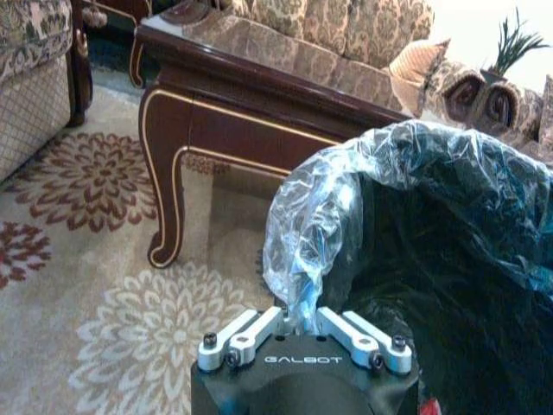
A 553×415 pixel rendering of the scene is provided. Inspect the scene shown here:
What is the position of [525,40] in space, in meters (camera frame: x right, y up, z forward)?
(2.285, 1.158, 2.597)

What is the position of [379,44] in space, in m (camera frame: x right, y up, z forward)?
(0.834, 1.019, 2.337)

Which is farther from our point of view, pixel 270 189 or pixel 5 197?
pixel 270 189

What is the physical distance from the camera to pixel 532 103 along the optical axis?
1798 mm

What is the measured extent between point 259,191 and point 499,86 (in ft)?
5.777

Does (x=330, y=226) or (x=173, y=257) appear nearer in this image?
(x=330, y=226)

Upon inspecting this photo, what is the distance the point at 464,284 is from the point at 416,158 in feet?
0.341

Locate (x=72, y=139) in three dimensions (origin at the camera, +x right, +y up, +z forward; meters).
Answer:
(-0.866, 0.210, 1.158)

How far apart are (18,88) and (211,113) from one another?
0.630 metres

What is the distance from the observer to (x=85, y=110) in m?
1.254

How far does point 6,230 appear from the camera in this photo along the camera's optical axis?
778 mm

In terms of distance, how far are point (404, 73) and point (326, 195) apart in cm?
231.1

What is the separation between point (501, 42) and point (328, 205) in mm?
3545

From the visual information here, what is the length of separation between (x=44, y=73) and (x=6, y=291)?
584 mm

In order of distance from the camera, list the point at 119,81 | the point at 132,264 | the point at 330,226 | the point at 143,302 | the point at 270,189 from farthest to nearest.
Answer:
the point at 119,81
the point at 270,189
the point at 132,264
the point at 143,302
the point at 330,226

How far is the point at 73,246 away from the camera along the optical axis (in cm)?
80.5

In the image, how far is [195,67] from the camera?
0.636 meters

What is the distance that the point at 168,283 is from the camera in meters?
0.818

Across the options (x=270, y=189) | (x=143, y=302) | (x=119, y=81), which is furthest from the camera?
(x=119, y=81)

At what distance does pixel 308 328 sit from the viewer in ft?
0.504

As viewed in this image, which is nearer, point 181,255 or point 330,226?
point 330,226

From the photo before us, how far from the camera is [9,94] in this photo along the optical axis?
79.7cm

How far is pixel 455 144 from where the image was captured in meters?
0.206
